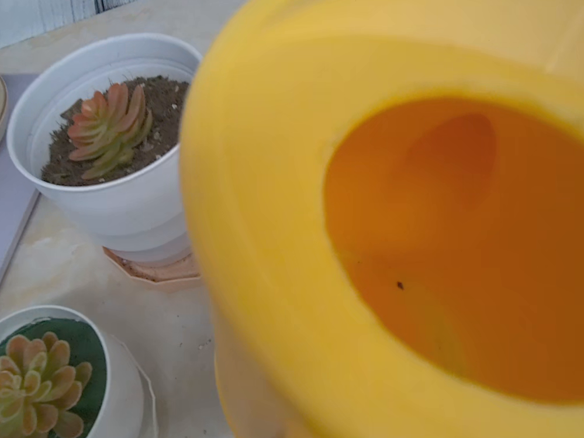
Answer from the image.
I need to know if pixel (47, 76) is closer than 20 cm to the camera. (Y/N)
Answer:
N
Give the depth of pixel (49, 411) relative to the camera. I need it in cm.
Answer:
Pixel (49, 411) sits about 16.5 cm away.
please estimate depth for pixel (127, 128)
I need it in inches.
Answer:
9.2 in or so.
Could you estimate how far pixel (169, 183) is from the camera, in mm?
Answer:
215 mm, roughly.
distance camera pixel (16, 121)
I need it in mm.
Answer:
I'd estimate 217 mm.
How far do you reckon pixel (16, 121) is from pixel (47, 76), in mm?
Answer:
My estimate is 42 mm.
